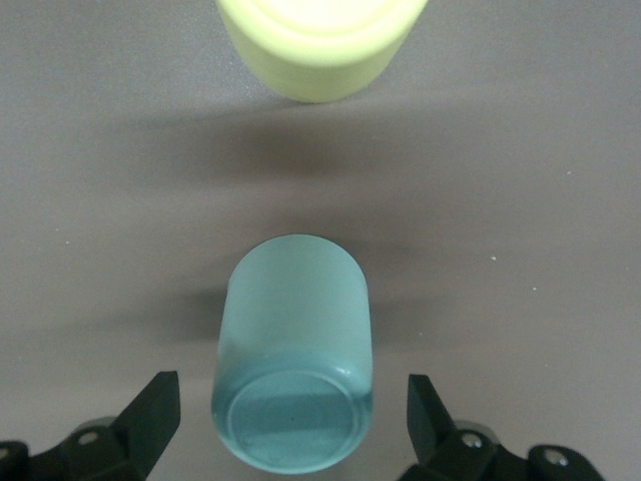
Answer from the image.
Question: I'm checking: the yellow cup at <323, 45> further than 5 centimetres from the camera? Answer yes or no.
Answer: yes

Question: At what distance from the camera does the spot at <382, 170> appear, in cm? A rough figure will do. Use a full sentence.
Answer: Relative to the camera, the spot at <382, 170> sits at a depth of 19 centimetres.

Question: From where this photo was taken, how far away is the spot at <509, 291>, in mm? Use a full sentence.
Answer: The spot at <509, 291> lies at roughly 211 millimetres from the camera.

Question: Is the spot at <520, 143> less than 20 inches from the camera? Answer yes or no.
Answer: yes

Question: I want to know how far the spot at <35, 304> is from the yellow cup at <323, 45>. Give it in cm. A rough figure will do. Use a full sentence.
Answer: From the spot at <35, 304> to the yellow cup at <323, 45> it is 20 centimetres.

